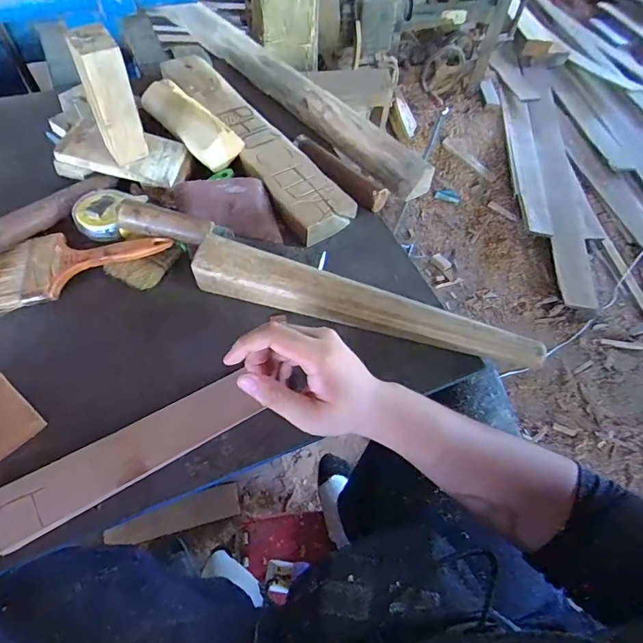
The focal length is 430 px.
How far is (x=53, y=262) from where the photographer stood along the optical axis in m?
0.459

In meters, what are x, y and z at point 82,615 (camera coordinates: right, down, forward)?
(-0.225, 0.277, 0.408)

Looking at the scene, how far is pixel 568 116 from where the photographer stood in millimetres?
2223

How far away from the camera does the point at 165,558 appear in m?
0.970

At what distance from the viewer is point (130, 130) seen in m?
0.487

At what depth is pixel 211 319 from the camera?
0.450 meters

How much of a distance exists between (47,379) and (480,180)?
74.93 inches

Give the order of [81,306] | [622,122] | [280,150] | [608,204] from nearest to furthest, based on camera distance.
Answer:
[81,306]
[280,150]
[608,204]
[622,122]

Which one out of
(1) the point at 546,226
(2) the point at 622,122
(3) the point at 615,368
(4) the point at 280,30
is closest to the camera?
(4) the point at 280,30

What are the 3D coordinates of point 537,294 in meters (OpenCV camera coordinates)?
(0.760, -0.095, 1.524)

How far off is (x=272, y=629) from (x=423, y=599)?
0.497ft

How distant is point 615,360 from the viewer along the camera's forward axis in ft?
4.385

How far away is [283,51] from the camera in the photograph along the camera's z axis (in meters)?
1.202

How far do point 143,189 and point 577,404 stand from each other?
1.303 m

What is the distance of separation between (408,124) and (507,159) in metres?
0.477

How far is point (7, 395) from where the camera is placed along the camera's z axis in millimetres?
380

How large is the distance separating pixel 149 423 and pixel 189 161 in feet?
1.115

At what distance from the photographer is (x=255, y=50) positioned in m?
0.696

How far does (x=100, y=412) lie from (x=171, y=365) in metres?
0.073

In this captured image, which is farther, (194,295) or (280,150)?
(280,150)

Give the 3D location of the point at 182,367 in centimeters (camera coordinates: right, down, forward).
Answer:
(-13.4, 4.5, 42.0)

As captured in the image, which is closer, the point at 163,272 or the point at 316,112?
the point at 163,272

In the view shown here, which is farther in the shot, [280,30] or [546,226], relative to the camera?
[546,226]
